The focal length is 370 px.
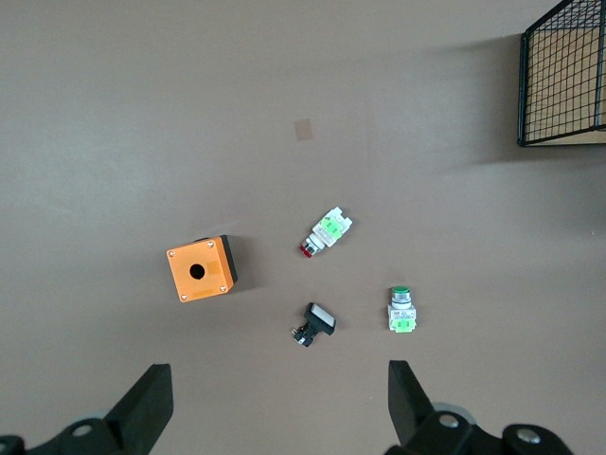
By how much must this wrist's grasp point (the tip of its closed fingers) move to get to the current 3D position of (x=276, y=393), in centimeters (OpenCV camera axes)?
(-3.7, 20.1, 43.0)

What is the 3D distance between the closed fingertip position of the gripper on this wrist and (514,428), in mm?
94

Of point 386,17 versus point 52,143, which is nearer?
point 386,17

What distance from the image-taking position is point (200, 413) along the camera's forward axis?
0.605 meters

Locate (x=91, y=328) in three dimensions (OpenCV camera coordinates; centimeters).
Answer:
(-35.0, 15.8, 59.3)

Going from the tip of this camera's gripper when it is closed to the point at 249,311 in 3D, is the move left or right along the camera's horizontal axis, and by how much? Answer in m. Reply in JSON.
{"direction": "left", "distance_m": 0.079}

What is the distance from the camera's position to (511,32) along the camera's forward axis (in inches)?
20.09

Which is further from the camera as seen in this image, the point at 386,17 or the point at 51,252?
the point at 51,252

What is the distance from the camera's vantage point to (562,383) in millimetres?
571

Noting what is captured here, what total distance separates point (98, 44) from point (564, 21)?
0.654m

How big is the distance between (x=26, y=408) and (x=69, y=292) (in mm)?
222

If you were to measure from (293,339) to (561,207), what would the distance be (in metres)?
0.452

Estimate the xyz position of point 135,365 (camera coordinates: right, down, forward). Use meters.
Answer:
(-0.279, 0.219, 0.599)

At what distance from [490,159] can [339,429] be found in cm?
48.4

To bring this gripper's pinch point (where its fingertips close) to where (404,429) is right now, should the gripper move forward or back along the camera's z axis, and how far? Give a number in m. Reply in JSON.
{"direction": "back", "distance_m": 0.041}

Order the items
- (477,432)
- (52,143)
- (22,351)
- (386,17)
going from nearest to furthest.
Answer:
(477,432)
(386,17)
(52,143)
(22,351)

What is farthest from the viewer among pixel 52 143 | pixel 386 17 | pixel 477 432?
pixel 52 143

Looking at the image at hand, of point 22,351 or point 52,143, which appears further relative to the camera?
point 22,351

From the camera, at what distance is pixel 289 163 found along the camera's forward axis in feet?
1.791

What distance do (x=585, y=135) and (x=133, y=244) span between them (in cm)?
67.6

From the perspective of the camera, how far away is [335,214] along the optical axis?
0.537 metres

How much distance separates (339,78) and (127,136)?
1.077 ft

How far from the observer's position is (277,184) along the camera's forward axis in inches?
21.68

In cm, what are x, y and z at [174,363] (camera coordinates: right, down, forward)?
(-21.4, 21.5, 59.5)

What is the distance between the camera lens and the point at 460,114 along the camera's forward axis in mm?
527

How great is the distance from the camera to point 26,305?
593 millimetres

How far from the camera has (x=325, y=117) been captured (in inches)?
21.07
